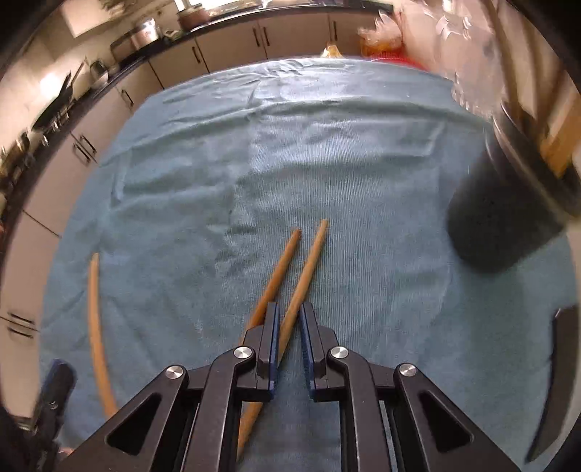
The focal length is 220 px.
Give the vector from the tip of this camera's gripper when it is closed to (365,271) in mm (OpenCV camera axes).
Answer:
(47, -24, 1)

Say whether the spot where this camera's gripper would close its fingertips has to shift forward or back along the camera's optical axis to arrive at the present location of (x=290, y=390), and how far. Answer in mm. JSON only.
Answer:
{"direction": "back", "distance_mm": 21}

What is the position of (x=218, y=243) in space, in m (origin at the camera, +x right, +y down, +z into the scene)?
(-0.048, -0.005, 0.153)

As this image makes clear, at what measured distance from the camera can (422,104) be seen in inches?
7.42

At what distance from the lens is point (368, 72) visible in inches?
9.33

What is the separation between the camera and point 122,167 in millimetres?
225

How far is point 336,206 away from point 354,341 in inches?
3.55

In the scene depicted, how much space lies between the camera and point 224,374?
0.066m

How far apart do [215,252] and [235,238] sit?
1.7cm

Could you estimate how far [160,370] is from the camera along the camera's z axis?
0.121 m

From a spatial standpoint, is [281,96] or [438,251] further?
[281,96]

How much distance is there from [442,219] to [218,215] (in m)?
0.169

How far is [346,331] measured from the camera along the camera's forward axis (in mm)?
118

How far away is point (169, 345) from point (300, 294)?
0.317ft

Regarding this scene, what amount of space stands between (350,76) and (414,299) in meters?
0.299

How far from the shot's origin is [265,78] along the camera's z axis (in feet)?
0.848

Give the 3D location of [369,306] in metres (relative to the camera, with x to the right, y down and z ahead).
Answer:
(0.049, 0.032, 0.121)

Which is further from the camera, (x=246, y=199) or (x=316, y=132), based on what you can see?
(x=316, y=132)

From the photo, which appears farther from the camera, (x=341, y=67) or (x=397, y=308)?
(x=341, y=67)

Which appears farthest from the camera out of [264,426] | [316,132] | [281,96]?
[281,96]

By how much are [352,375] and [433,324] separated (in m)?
0.080

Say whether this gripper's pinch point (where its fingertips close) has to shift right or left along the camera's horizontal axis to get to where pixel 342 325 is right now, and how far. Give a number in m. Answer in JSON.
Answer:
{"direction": "right", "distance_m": 0.031}

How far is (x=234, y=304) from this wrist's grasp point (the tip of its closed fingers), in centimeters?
3.4

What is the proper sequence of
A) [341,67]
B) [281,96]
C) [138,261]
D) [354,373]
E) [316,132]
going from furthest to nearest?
[341,67], [281,96], [316,132], [138,261], [354,373]

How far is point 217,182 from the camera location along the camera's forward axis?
0.580ft

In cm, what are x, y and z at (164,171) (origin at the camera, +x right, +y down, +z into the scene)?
(-12.8, -8.4, 19.9)

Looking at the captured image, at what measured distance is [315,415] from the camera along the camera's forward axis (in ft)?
0.328
